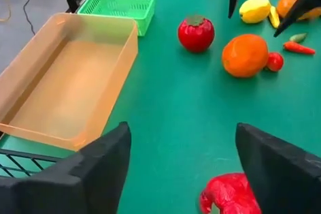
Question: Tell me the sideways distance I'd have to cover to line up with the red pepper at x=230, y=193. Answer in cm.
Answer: 6.1 centimeters right

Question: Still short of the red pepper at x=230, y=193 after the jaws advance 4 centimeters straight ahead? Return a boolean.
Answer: True

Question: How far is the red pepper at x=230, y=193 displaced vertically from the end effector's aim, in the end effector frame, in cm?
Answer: 12.6 centimeters down

